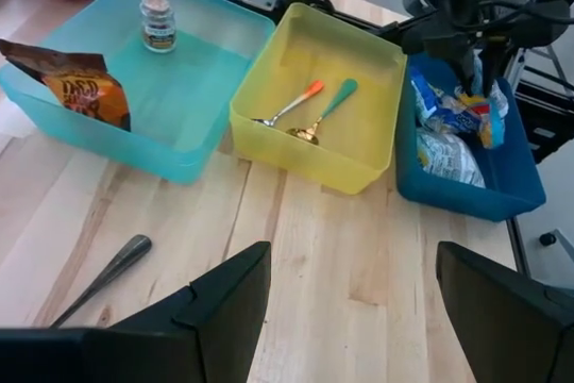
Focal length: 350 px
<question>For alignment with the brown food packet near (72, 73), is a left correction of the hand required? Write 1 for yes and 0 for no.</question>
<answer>1</answer>
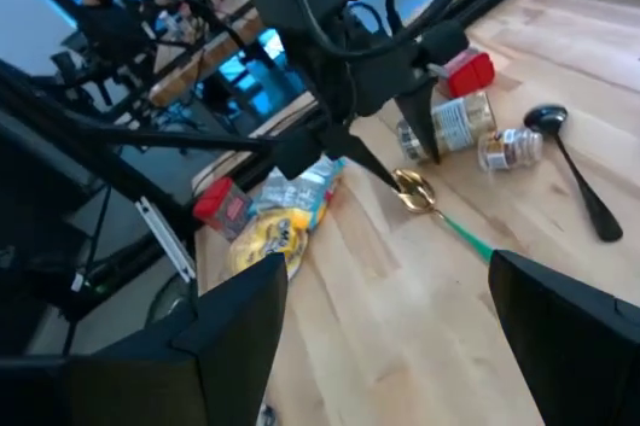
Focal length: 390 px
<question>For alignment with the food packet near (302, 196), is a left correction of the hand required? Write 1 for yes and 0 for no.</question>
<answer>1</answer>
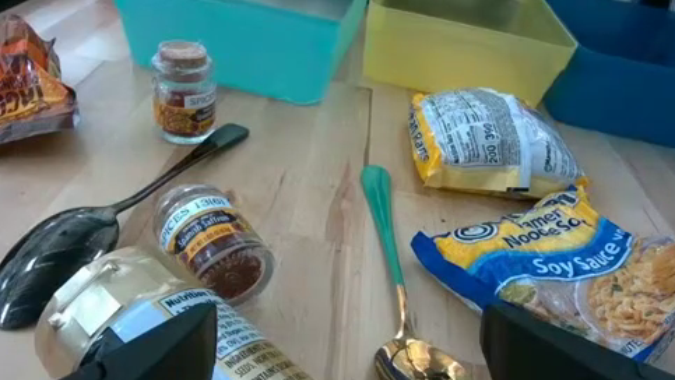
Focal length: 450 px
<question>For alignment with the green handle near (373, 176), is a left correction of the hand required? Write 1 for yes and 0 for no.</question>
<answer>0</answer>
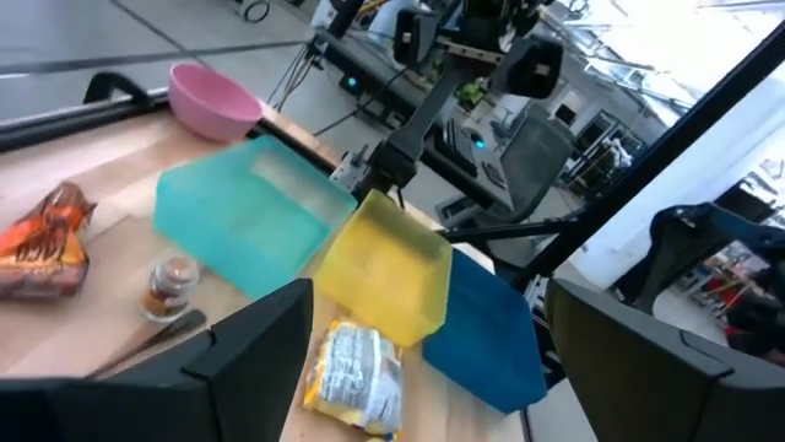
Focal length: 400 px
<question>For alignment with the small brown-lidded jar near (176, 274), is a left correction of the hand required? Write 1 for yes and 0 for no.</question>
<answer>1</answer>
